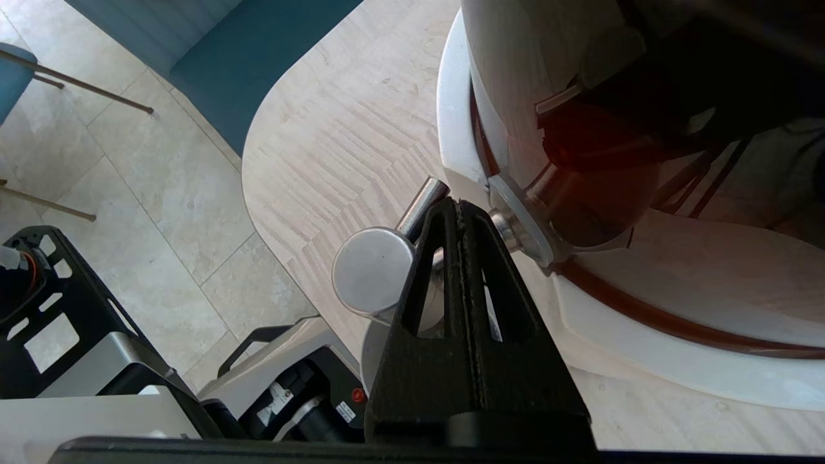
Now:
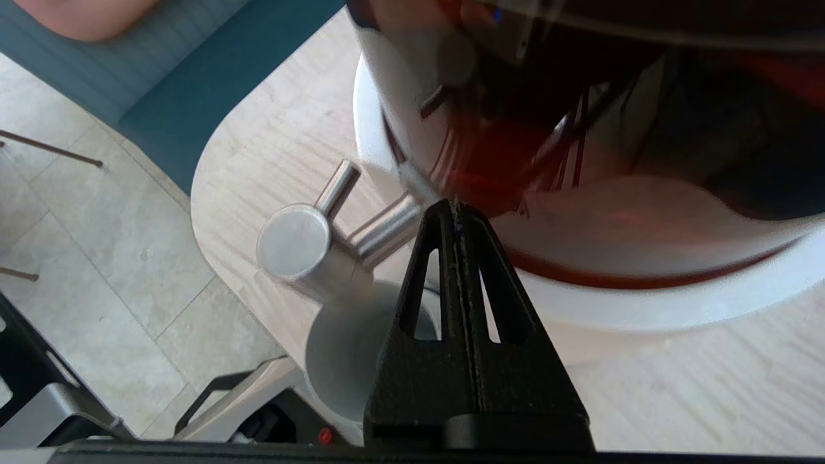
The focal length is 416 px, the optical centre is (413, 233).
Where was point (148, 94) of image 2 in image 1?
[198, 44]
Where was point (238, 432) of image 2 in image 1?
[275, 382]
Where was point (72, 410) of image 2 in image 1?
[132, 358]
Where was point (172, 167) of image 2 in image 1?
[219, 121]
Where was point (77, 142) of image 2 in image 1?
[129, 87]
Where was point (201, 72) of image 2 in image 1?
[250, 23]
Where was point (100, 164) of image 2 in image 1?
[151, 110]
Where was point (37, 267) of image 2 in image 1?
[94, 208]
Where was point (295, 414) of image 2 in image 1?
[330, 371]
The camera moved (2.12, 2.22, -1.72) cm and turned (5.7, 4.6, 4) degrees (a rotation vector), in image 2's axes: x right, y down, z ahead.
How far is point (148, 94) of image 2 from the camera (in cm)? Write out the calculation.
Same point in image 1: (198, 44)
Lens distortion: small
With the camera's turn undone = (198, 44) rotated by (-5.7, -4.6, -4) degrees = (152, 101)
Disparity in y = 101 - 94 = 7 px, too small to triangulate
Depth ≈ 101.3 cm
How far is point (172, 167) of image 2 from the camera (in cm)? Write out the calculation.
Same point in image 1: (219, 121)
Lens distortion: small
With the camera's turn undone = (219, 121) rotated by (-5.7, -4.6, -4) degrees = (175, 176)
Disparity in y = 176 - 167 = 9 px, too small to triangulate
Depth ≈ 91.1 cm
